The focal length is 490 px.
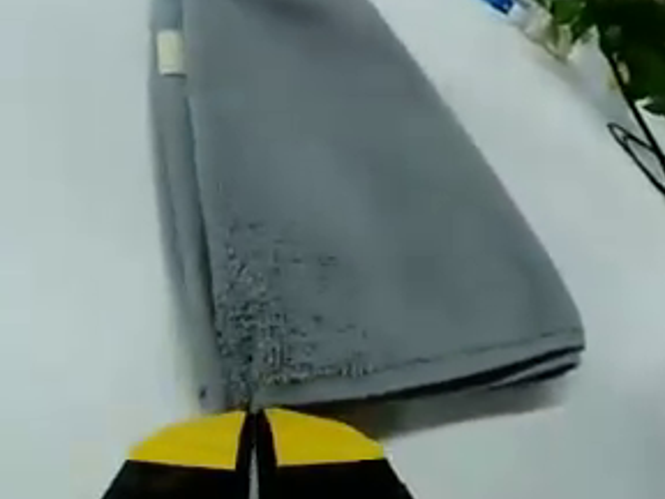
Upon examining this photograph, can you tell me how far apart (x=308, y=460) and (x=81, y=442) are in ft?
0.213

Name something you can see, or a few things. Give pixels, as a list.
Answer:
- folded towel (338,195)

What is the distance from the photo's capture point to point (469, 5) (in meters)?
0.762

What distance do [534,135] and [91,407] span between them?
1.437 feet

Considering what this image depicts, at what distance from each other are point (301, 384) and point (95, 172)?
10.9cm

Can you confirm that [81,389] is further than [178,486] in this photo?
Yes

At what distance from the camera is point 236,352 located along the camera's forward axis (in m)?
0.131

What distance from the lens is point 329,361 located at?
0.138 m

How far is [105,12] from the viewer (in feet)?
0.781

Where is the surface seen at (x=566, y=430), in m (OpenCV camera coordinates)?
(0.111, 0.087, 0.201)

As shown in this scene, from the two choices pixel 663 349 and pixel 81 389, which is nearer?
pixel 81 389

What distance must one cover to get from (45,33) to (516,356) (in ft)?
0.868

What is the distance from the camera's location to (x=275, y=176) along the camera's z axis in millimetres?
177

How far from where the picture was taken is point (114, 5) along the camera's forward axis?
9.71 inches

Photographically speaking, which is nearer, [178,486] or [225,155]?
[178,486]

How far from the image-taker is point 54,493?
0.321 ft

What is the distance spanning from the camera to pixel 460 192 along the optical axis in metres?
0.224

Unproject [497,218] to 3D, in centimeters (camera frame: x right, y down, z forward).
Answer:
(7.9, -1.3, 22.5)
